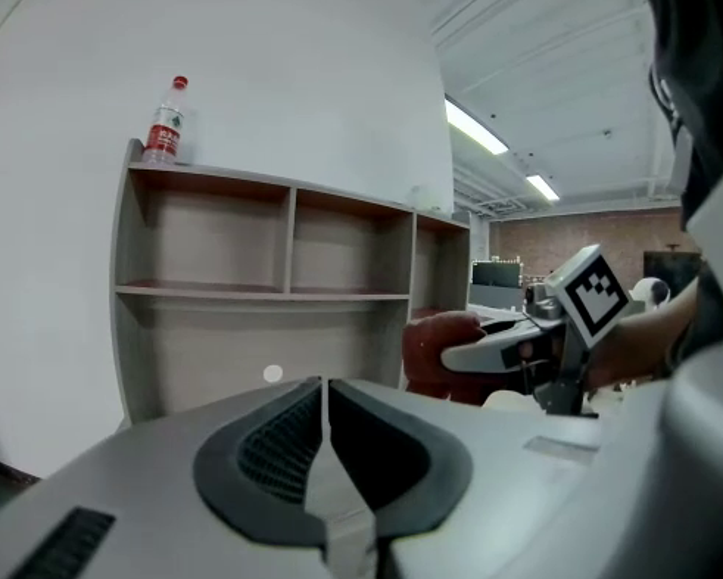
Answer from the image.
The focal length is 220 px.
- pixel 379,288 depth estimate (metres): 0.661
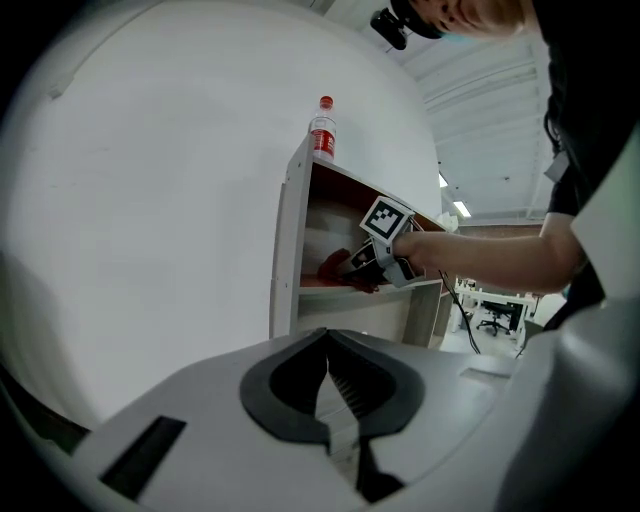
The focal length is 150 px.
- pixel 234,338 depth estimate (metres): 0.299
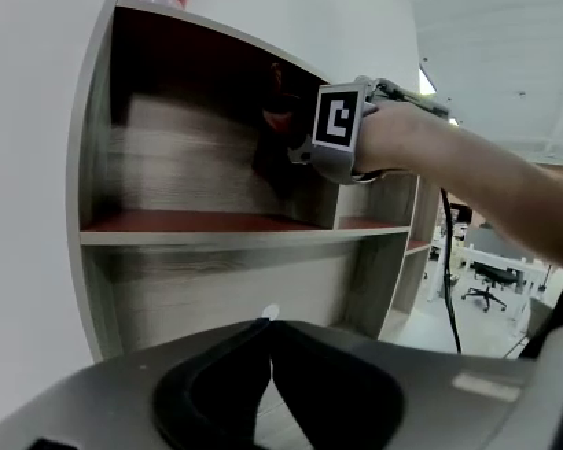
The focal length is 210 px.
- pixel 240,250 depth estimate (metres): 0.371
